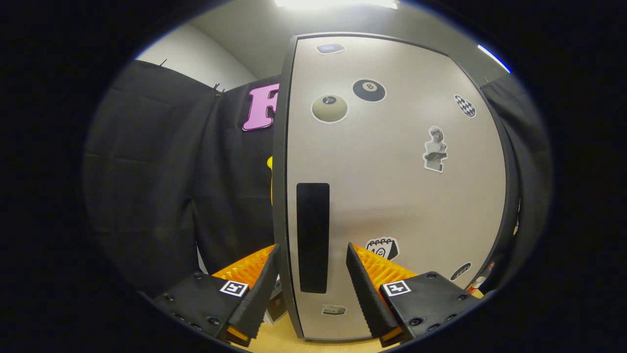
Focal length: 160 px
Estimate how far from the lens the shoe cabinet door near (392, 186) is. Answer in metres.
Around 0.15 m

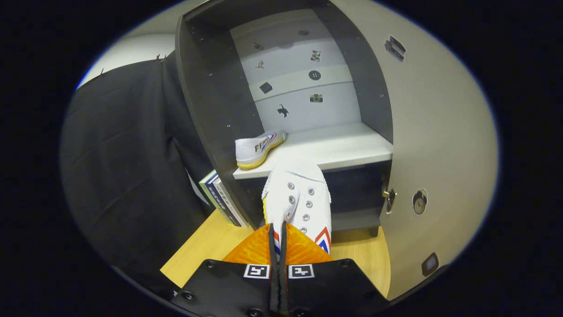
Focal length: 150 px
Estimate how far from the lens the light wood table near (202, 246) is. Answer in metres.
Around 0.42 m

